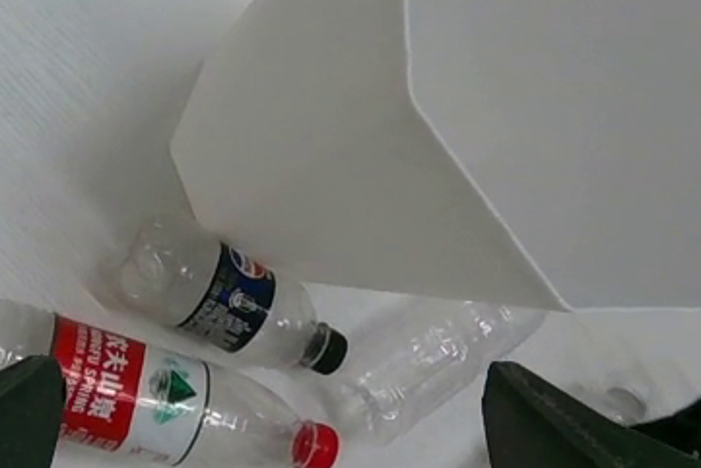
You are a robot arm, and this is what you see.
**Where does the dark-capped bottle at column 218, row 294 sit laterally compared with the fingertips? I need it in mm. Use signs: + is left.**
40

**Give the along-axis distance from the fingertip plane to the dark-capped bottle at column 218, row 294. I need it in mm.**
190

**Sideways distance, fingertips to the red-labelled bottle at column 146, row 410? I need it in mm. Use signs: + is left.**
75

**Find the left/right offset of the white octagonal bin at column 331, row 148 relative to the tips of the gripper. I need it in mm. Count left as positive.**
-17

